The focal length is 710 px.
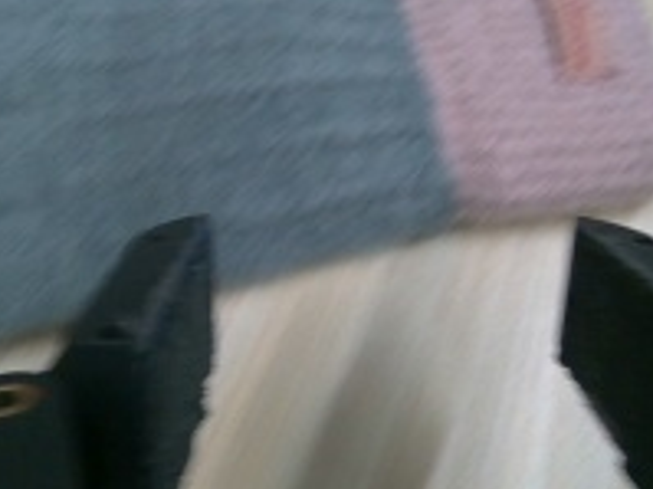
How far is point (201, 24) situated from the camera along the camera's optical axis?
0.148 m

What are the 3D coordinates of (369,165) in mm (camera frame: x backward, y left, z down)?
(-139, -8, -15)

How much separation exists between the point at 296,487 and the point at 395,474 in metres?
0.018

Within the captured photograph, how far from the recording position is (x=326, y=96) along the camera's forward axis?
0.141 metres

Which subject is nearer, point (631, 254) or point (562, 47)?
point (631, 254)

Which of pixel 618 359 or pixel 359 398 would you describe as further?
pixel 359 398

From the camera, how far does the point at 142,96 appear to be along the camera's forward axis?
0.143m

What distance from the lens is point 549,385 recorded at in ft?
0.458

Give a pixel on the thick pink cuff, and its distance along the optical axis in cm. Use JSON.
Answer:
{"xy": [552, 57], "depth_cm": 14.8}

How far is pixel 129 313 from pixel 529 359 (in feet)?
0.300

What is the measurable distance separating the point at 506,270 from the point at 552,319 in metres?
0.013

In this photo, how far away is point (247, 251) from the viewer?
138 mm

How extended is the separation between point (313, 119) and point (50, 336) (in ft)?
0.211

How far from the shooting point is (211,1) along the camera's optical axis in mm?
151

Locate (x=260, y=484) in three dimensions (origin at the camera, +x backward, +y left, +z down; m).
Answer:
(-0.127, 0.012, 0.042)

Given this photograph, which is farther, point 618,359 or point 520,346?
point 520,346

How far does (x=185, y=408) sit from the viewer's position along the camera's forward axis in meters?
0.084

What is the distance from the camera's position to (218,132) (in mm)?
139
